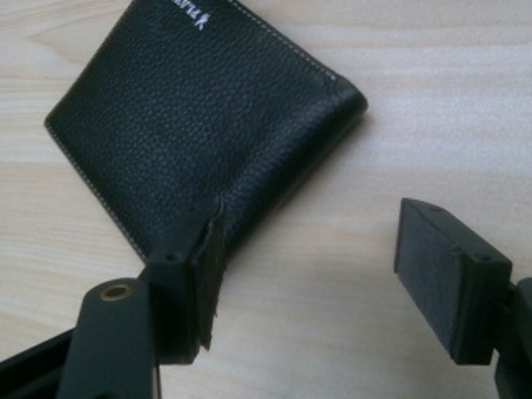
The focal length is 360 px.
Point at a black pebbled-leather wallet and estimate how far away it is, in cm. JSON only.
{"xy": [203, 112], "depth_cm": 13.9}
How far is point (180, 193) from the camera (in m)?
0.139
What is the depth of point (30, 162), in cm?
19.3
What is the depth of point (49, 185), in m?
0.186
